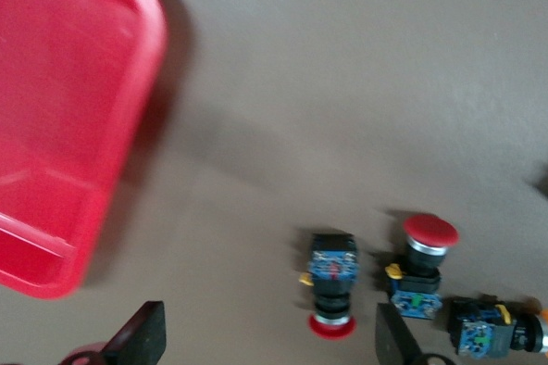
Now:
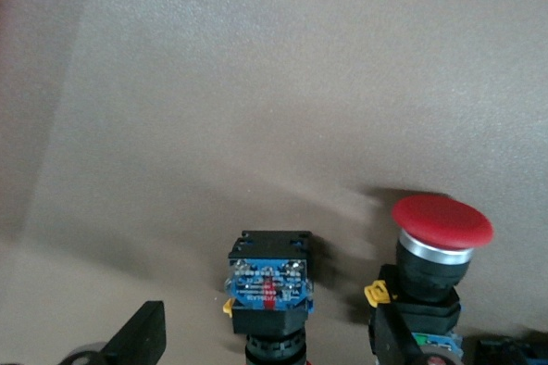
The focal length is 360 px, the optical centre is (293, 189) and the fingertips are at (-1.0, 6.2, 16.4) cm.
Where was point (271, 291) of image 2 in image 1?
[335, 269]
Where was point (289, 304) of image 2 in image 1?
[345, 276]
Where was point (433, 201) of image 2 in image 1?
[426, 219]
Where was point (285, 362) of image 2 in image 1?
[338, 310]
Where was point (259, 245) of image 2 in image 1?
[328, 243]
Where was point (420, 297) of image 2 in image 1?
[418, 273]
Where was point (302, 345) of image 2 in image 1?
[348, 300]
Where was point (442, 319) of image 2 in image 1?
[430, 285]
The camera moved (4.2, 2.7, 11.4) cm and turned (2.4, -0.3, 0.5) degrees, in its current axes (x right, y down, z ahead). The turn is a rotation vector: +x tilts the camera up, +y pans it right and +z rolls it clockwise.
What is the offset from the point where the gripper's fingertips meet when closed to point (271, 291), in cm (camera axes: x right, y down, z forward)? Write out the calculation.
In image 1: (335, 269)
Lens distortion: small
Corrected for the turn = (335, 269) rotated by (-2.4, 0.3, -0.5) degrees = (338, 285)
Disparity in x = 338 - 271 = 67 px
Pixels from centre = 338 - 293 = 45 px
Depth = (focal length × move right - pixels from centre × move ahead) / disparity = (360 × 4.2 - 45 × 11.4) / 67 = (1512 - 513) / 67 = 999 / 67 = 14.9 cm
Right of the camera = (x - centre x) × depth / focal length = (271 - 293) × 14.9 / 360 = -0.9 cm
Down from the camera = (y - centre y) × depth / focal length = (291 - 189) × 14.9 / 360 = 4.2 cm
From the fingertips = (right, down, depth) - fingertips = (-0.9, 4.2, 14.9) - (-1.0, 6.2, 16.4) = (0.1, -2.0, -1.5) cm
If I closed now, would that point be between the fingertips? no
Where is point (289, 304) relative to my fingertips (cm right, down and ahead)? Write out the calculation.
In image 1: (345, 276)
Lens distortion: small
Corrected for the turn = (345, 276) rotated by (-2.4, 0.3, -0.5) degrees = (348, 292)
Disparity in x = 348 - 289 = 59 px
Pixels from centre = 348 - 293 = 55 px
Depth = (focal length × move right - pixels from centre × move ahead) / disparity = (360 × 4.2 - 55 × 11.4) / 59 = (1512 - 627) / 59 = 885 / 59 = 15.0 cm
Right of the camera = (x - centre x) × depth / focal length = (289 - 293) × 15.0 / 360 = -0.2 cm
Down from the camera = (y - centre y) × depth / focal length = (304 - 189) × 15.0 / 360 = 4.8 cm
From the fingertips = (right, down, depth) - fingertips = (-0.2, 4.8, 15.0) - (-1.0, 6.2, 16.4) = (0.8, -1.4, -1.4) cm
If I closed now, would that point be between the fingertips? maybe
